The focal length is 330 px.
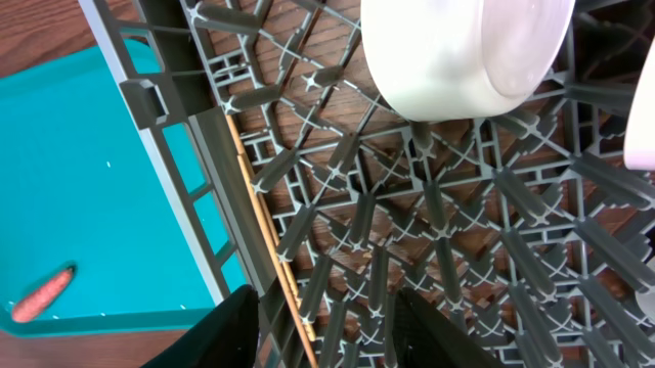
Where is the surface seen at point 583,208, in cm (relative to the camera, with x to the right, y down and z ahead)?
(19.6, 1.9, 24.8)

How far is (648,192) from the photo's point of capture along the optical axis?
17.0cm

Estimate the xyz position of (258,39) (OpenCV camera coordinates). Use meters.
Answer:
(-0.053, -0.115, 0.264)

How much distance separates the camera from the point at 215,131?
0.855 feet

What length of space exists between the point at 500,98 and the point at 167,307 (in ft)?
1.331

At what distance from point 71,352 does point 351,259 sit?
447mm

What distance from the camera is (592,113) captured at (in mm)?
226

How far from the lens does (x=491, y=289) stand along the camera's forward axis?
11.53 inches

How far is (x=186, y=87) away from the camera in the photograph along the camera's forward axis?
249mm

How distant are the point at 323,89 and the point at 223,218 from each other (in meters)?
0.130

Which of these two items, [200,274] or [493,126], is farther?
[200,274]

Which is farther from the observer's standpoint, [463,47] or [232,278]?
[232,278]

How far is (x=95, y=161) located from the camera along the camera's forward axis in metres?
0.342

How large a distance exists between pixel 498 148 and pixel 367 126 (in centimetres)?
9.9

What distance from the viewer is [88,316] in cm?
42.7

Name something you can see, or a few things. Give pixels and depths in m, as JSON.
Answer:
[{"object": "white cup", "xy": [450, 51], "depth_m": 0.134}, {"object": "rack", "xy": [155, 102], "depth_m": 0.217}]

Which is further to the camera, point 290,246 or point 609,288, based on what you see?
point 609,288

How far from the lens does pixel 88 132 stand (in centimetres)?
33.2
